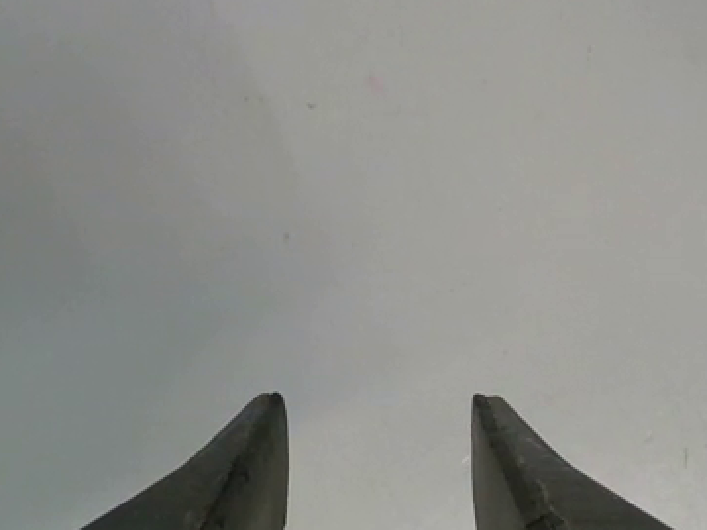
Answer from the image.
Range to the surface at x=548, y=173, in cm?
22.6 cm

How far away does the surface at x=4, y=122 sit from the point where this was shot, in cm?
19.4 cm

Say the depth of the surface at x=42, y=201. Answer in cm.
19.4 cm

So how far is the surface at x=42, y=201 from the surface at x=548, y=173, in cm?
12.6 cm

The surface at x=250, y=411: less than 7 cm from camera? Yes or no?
No

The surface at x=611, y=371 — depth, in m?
0.225 m

